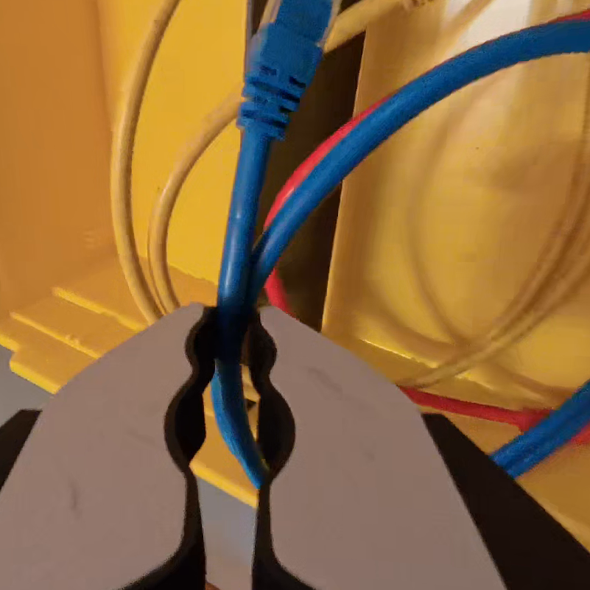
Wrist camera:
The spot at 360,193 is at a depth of 0.25 m.
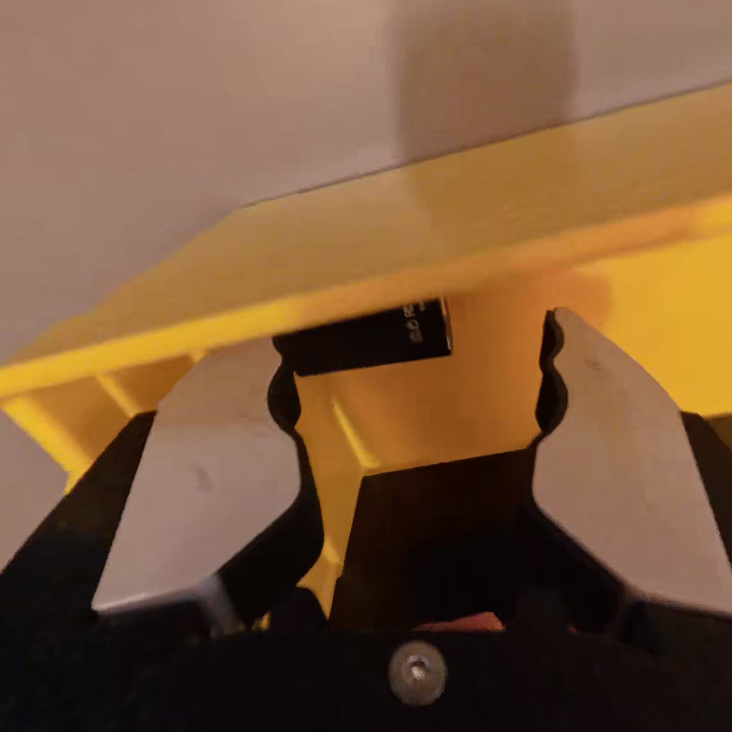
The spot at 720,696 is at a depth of 0.05 m.
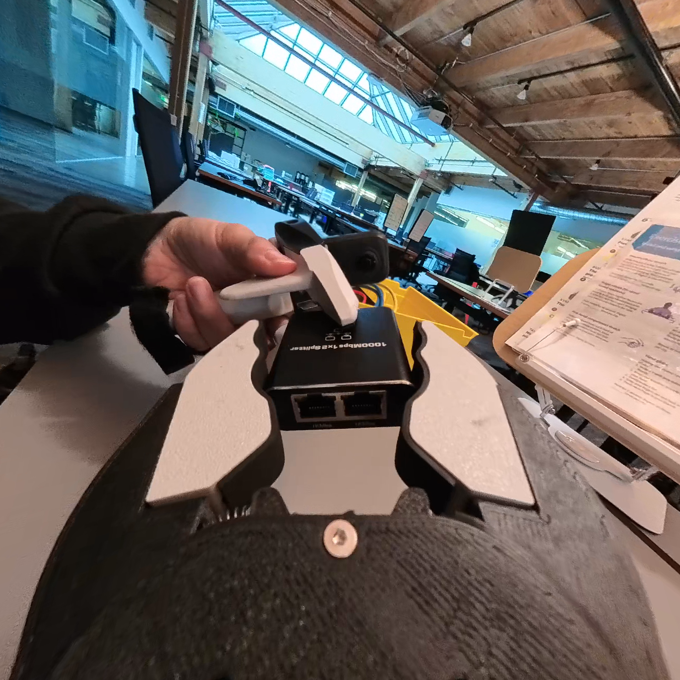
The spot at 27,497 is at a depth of 0.15 m.
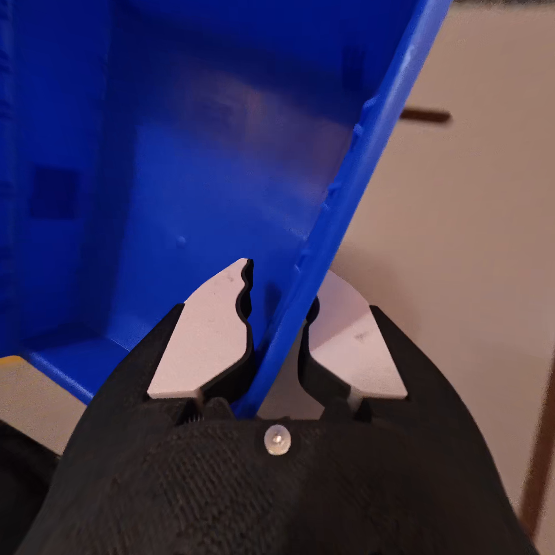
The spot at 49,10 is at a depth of 0.13 m.
